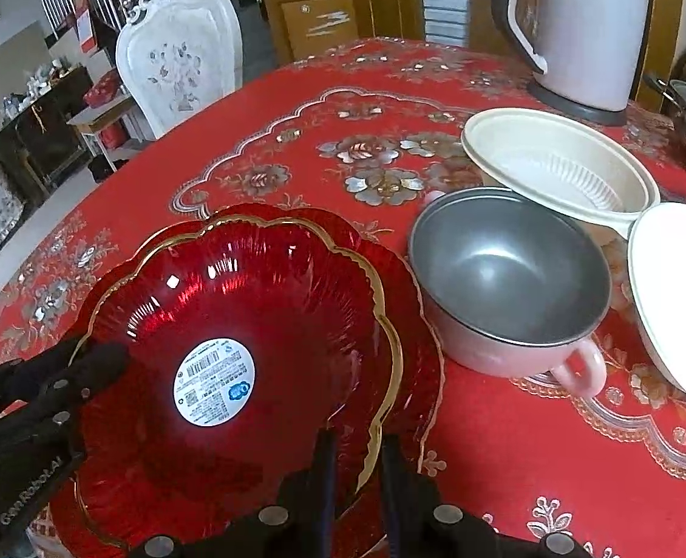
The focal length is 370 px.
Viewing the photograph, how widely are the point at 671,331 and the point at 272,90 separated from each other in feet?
1.723

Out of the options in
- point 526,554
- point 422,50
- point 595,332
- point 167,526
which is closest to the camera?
point 526,554

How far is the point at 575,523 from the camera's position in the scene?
11.7cm

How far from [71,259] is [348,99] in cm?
35.1

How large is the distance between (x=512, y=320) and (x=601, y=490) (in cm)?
10.3

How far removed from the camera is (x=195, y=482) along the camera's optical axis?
0.132 meters

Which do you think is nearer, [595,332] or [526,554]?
[526,554]

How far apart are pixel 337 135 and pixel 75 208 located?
0.334 m

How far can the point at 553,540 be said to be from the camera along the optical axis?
0.055 m

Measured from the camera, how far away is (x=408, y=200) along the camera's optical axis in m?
0.268

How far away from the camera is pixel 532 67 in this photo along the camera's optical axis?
0.361 m

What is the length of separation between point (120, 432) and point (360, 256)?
0.139 metres

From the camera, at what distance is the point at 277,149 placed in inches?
13.83

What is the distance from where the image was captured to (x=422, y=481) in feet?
0.272

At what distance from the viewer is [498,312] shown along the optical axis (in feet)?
0.628

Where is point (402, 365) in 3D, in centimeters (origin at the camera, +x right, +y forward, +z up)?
(2.1, 12.6, -3.0)

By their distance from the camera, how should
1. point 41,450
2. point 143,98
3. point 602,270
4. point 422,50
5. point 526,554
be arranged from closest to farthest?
point 526,554, point 41,450, point 602,270, point 422,50, point 143,98

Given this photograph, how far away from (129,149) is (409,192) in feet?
9.784

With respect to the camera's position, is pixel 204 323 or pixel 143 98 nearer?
pixel 204 323

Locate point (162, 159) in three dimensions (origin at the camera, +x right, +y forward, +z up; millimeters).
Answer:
(-215, 399, 152)

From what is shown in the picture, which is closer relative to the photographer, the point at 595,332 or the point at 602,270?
the point at 602,270

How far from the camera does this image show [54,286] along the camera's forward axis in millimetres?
285

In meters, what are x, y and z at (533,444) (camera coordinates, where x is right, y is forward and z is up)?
(0.091, 0.147, -0.074)
